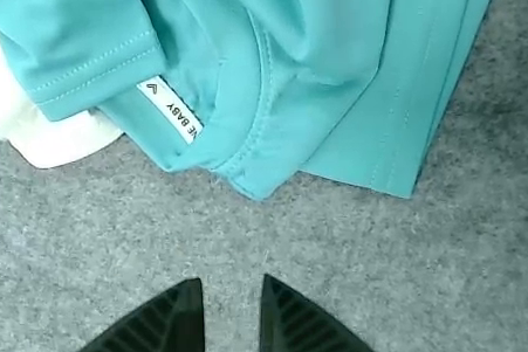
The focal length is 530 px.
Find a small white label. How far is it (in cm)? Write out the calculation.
Pixel: (156, 89)
Edge pixels: (147, 80), (196, 135)
Size in pixels = √((196 - 147)² + (135 - 80)²) = 74 px
Physical size ≈ 3.2 cm
Distance = focal length · physical size / size in pixels = 530 · 3.2 / 74 = 22.9 cm
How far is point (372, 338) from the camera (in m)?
0.24
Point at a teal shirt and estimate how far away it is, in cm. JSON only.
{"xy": [314, 42], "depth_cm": 19.8}
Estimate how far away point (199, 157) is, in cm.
23.1
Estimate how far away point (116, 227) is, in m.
0.26
